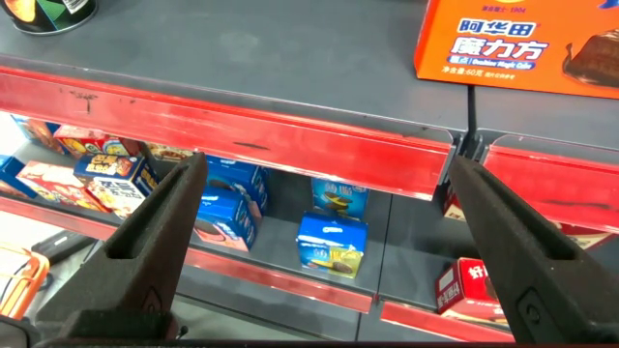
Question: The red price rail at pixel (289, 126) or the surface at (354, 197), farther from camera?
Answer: the surface at (354, 197)

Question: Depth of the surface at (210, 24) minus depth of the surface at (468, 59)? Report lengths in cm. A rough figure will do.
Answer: approx. 7 cm

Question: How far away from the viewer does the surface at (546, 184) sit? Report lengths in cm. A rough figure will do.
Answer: approx. 18 cm

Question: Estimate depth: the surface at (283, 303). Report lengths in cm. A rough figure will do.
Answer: approx. 86 cm

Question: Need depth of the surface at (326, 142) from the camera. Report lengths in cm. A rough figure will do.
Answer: approx. 20 cm

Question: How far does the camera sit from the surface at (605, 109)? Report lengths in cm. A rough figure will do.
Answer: approx. 19 cm

